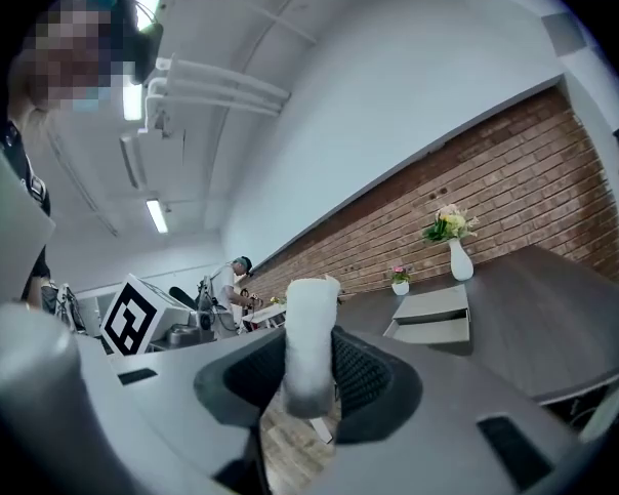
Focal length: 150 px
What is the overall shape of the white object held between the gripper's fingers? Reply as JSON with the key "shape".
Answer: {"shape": "cylindrical"}
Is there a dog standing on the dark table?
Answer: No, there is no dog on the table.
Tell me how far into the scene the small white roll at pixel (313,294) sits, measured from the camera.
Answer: About 0.3 feet from the camera.
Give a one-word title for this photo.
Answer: Workshop
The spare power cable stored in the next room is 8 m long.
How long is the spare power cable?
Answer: 8 m long
